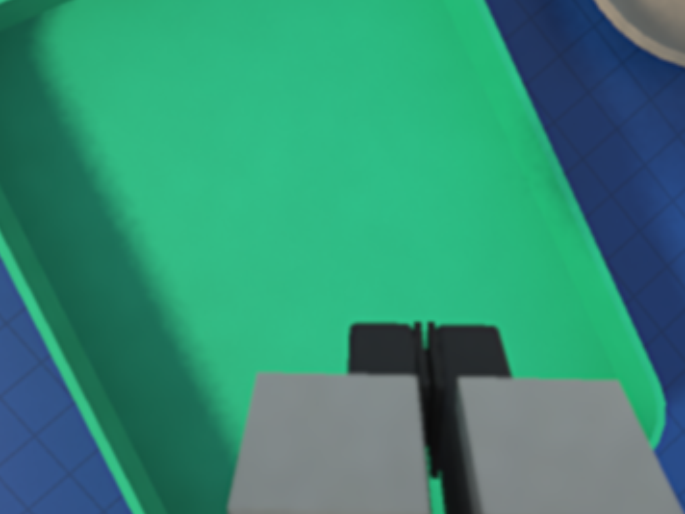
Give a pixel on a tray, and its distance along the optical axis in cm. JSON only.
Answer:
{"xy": [266, 170], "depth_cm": 20.7}

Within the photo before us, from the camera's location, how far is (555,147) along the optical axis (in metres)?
0.220

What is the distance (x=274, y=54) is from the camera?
0.673ft

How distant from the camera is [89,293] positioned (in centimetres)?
20.3

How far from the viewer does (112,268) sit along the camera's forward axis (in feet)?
0.667

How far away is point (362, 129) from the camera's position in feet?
0.687
